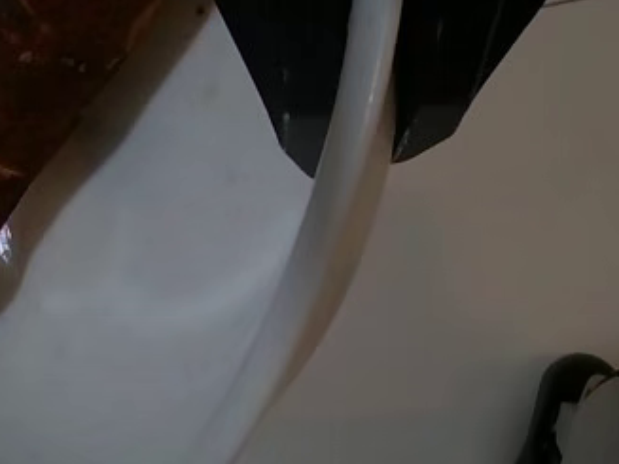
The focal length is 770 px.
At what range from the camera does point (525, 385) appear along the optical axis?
614 mm

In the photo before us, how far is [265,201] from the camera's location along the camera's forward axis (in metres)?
0.121

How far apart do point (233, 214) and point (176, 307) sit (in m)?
0.019

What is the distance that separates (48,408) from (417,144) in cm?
9.0

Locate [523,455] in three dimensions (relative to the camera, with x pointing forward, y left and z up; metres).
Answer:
(0.570, -0.158, -0.166)

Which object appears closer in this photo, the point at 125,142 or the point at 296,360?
the point at 296,360

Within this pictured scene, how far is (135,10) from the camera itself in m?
0.124

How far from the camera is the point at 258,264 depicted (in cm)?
12.0

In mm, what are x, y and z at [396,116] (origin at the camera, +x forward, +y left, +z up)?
(75, -8, 11)

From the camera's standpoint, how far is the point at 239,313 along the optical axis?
120mm

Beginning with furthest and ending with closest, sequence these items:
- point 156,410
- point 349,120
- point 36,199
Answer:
1. point 36,199
2. point 156,410
3. point 349,120

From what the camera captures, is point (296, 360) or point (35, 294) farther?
point (35, 294)

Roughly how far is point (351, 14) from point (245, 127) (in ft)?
0.187

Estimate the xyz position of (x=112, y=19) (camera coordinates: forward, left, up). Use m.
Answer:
(0.123, 0.032, 0.034)

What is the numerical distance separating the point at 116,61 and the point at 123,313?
44mm

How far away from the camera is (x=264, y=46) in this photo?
0.240ft

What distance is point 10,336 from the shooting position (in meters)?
0.147

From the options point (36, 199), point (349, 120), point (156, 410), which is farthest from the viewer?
point (36, 199)

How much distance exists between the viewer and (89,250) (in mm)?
143

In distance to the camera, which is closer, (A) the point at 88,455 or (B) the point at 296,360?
(B) the point at 296,360

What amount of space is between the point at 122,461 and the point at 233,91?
62 millimetres

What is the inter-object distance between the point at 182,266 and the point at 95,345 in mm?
24

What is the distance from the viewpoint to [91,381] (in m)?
0.134
